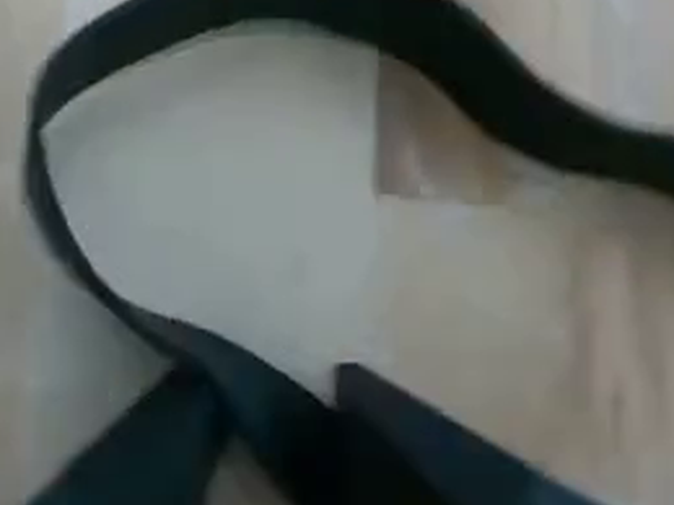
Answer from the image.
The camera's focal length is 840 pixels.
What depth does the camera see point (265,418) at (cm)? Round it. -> It's about 10 centimeters away.
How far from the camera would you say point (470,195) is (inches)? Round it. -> Roughly 4 inches.
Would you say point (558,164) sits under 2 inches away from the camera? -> no
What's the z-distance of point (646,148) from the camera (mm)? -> The depth is 116 millimeters.
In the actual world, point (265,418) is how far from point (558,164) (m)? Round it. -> roughly 0.05 meters
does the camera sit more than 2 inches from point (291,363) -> yes
